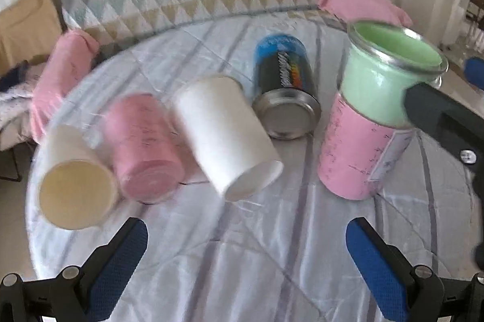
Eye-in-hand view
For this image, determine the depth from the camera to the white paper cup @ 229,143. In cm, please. 17.0cm
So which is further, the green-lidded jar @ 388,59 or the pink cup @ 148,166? the pink cup
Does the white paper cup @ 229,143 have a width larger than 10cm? no
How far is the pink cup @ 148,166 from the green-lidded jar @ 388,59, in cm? 16.7cm
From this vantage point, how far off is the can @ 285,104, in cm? 20.4cm
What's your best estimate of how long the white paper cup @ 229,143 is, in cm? 10.0cm
